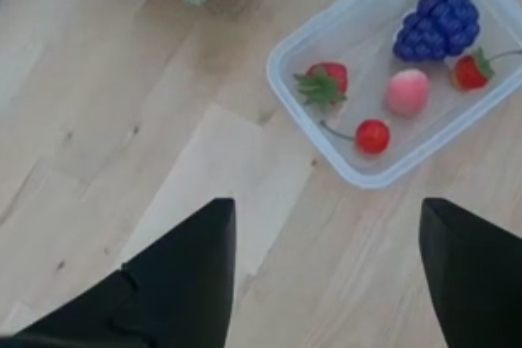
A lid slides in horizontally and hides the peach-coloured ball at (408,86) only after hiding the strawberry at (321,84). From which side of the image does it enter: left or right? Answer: Left
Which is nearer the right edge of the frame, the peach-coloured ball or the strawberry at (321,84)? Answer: The peach-coloured ball
